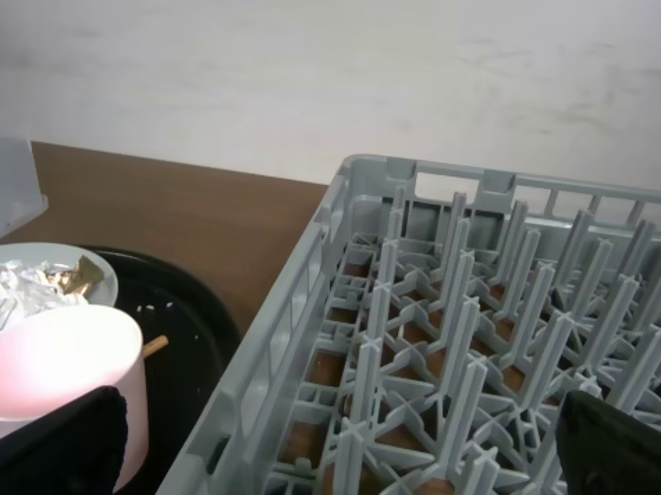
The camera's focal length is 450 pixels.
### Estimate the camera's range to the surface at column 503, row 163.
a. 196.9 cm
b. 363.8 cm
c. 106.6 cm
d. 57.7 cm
d

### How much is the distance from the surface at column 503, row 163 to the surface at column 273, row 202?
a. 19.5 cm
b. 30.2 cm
b

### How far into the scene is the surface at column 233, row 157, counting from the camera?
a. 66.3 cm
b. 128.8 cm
a

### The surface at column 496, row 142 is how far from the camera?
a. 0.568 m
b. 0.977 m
a

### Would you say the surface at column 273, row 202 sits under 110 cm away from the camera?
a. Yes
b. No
a

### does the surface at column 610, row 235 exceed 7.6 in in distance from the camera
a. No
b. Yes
b

